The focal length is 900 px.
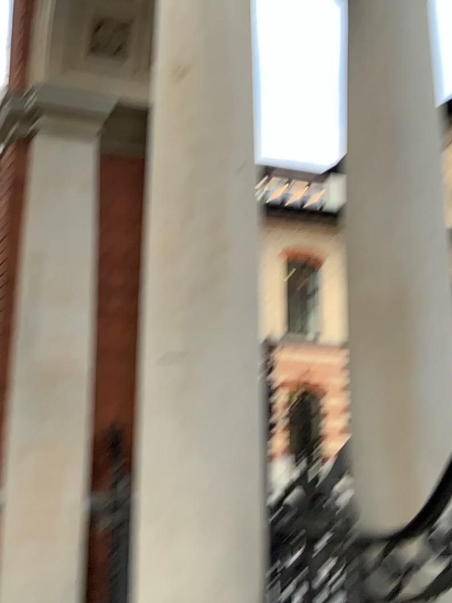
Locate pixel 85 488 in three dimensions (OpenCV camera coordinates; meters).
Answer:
(-0.71, 0.94, 4.65)

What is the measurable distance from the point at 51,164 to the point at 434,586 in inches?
129

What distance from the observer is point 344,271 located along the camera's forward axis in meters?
3.13

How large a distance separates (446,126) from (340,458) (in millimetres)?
1132

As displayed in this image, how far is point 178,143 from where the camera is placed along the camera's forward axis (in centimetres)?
281

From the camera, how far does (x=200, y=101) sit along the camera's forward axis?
283cm

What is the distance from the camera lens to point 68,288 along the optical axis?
4793 millimetres

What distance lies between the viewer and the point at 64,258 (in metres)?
4.81

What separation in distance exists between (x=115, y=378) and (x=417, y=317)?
2.18m

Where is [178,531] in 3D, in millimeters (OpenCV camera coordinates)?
(-132, 634, 2567)

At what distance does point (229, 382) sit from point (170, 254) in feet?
1.39

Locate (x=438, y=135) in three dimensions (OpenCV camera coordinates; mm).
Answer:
(729, -570, 3093)

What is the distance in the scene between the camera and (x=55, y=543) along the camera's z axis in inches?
180

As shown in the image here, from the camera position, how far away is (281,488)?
2.88 m

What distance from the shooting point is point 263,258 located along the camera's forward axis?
9.44 feet

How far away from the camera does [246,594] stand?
8.57ft
